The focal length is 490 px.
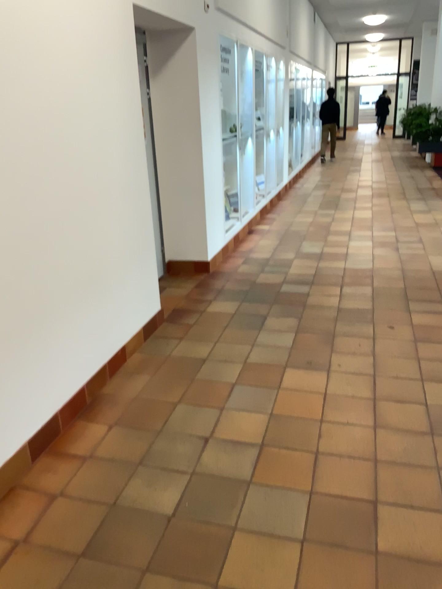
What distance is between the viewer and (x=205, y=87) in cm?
422

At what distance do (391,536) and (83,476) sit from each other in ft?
4.14

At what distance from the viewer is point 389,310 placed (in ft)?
11.9

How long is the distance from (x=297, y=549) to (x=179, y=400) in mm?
1097

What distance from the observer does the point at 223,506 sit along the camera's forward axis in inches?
76.1

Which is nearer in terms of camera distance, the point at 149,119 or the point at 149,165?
the point at 149,165

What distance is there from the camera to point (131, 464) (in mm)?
2189

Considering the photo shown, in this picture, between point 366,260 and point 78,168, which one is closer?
point 78,168

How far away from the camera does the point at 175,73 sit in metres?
4.18

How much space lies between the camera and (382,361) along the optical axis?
2951mm

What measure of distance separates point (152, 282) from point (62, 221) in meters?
1.25

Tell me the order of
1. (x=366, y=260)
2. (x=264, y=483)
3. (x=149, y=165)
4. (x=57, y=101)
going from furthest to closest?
(x=366, y=260), (x=149, y=165), (x=57, y=101), (x=264, y=483)

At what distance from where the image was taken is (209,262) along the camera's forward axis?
4.88 meters

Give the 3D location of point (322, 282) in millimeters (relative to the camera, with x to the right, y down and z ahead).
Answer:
(889, -44, 4281)

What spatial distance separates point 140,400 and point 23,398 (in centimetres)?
68

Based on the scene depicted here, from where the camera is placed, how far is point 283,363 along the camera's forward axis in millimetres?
2990

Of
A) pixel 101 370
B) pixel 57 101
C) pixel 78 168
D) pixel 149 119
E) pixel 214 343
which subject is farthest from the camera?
pixel 149 119

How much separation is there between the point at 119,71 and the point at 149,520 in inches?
94.0

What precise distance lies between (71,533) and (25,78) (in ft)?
5.99

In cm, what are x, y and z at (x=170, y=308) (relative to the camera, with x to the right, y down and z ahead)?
(-39, 16, 389)

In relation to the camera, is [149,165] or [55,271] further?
[149,165]

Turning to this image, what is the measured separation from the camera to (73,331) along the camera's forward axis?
8.32 ft

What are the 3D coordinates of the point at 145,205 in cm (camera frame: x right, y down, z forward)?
(-52, -58, 342)
